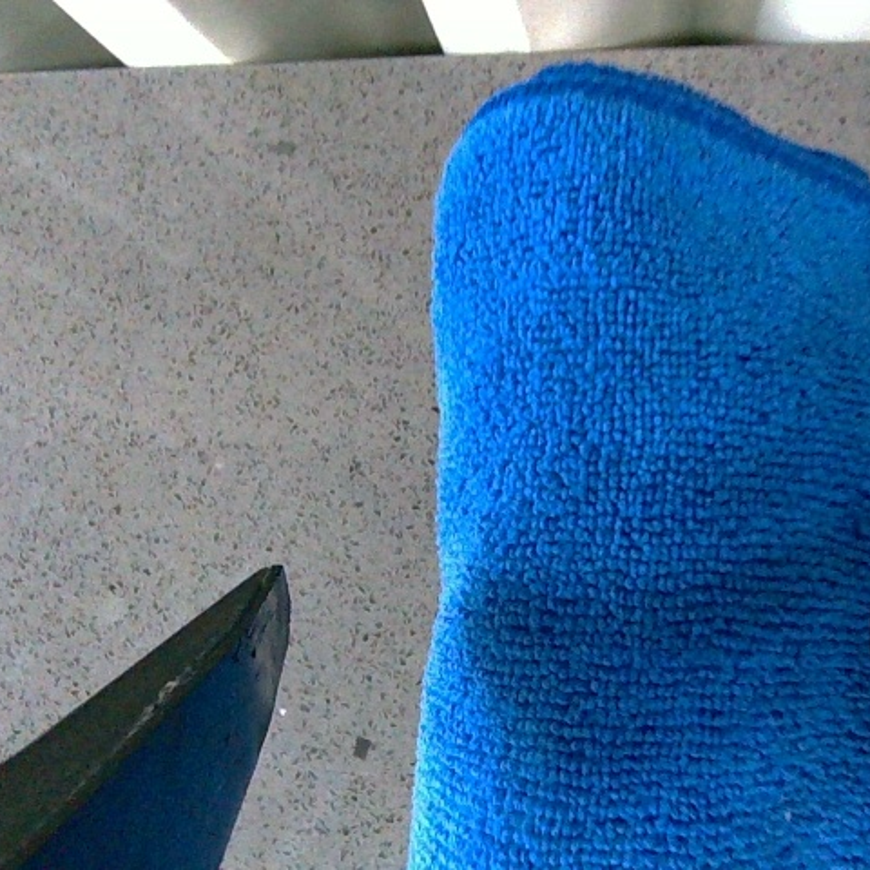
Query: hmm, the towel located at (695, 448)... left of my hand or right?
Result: right
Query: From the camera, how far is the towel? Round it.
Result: ~4 inches
